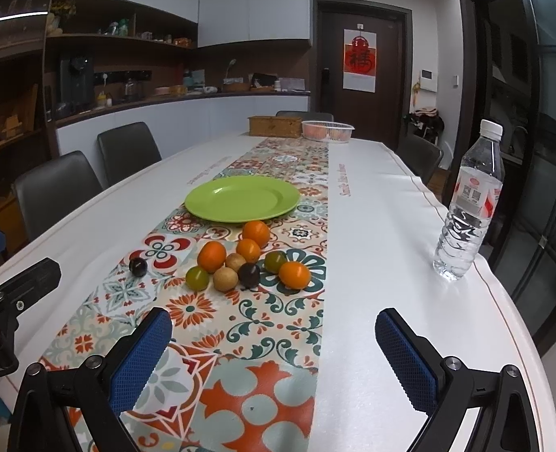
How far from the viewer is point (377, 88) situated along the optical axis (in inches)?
83.43

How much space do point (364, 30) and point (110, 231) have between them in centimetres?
273.1

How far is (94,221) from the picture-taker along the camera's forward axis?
1.406ft

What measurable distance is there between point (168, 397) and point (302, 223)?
332mm

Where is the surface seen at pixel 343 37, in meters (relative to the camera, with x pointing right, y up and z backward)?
(0.662, 1.906, -1.922)

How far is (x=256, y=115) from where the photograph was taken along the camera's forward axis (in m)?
2.047

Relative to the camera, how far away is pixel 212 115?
209.2 centimetres

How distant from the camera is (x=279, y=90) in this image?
207.4 cm

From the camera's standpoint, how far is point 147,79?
65.06 inches

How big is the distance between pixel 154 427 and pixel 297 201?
15.71 inches

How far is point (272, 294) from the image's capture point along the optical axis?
278 millimetres

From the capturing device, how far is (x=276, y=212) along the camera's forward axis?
1.372ft

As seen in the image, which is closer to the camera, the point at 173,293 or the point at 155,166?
the point at 173,293

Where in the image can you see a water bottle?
(468, 202)

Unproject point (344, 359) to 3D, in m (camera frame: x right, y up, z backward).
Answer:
(0.063, -0.123, -0.202)

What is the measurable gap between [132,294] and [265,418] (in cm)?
21.4

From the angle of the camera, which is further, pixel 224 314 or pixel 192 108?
pixel 192 108

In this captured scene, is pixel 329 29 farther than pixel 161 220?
Yes
